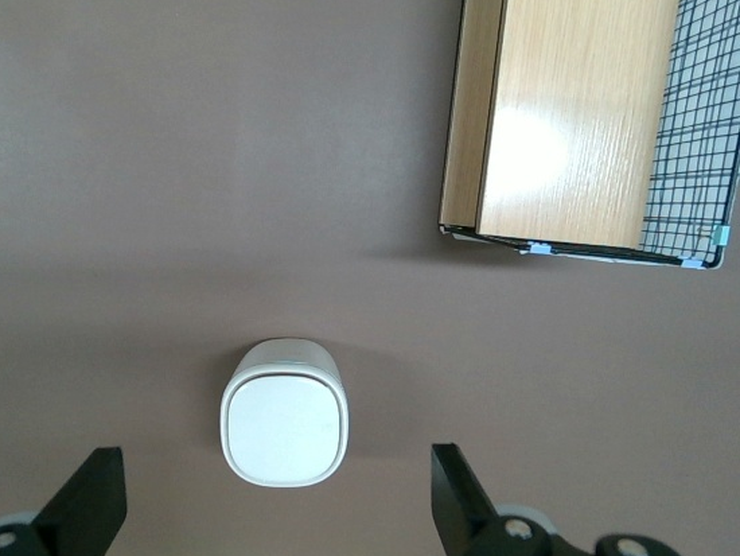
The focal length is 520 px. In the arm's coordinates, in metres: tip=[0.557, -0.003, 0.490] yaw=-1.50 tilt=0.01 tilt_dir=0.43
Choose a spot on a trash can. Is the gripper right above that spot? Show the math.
Trash can: pixel (285, 411)
Spot straight below the gripper: (311, 257)
Offset right in the picture ≈ -0.027 m
Offset up in the picture ≈ -0.145 m
Picture right, in the arm's axes = (cos(yaw), sin(yaw)) = (cos(-1.50), sin(-1.50)) = (0.071, -0.997)
Picture up, in the arm's axes = (-sin(yaw), cos(yaw)) = (0.997, 0.071)
Move = offset right × picture right + offset up × picture up = -0.027 × (0.071, -0.997) + (-0.145) × (0.997, 0.071) = (-0.146, 0.017) m
Goal = tip + move = (0.557, -0.003) + (-0.146, 0.017) = (0.411, 0.014) m
Distance to move = √((-0.146)² + 0.017²) = 0.147 m
Lined up (within 0.02 m)? 0.147 ≥ 0.02, so no
